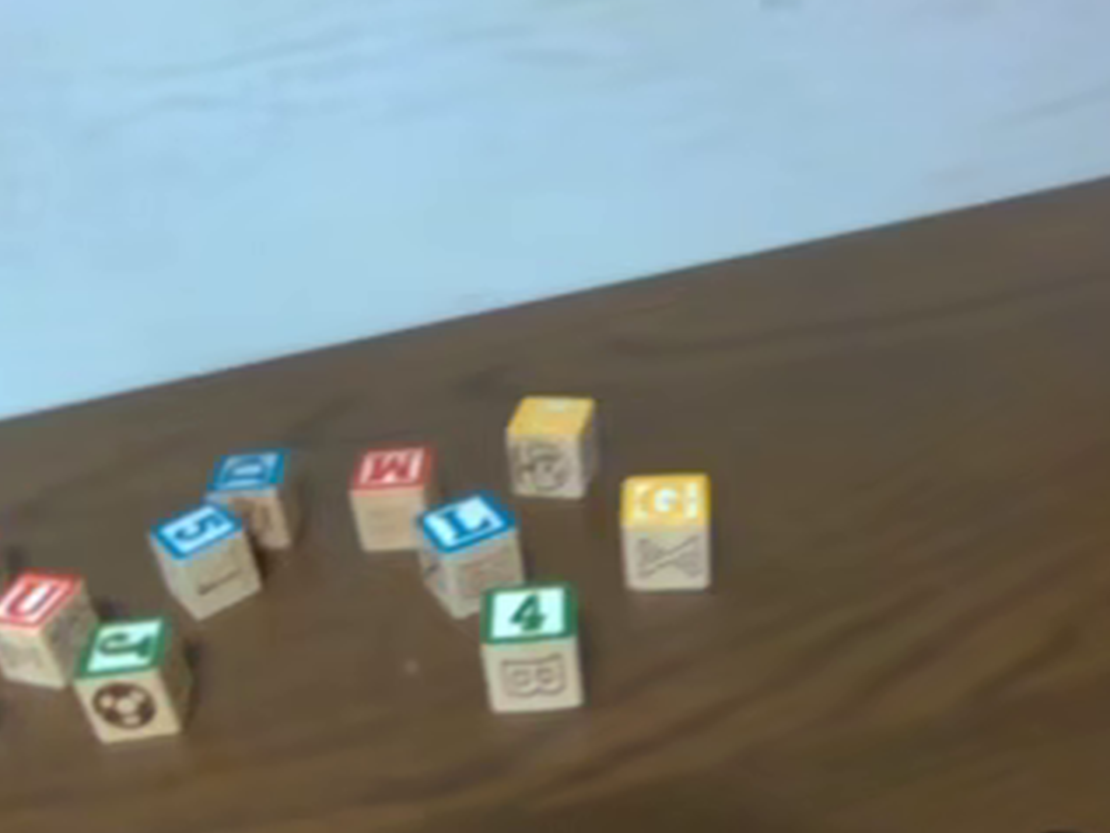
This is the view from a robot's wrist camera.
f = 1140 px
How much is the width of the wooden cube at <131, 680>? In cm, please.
3.9 centimeters
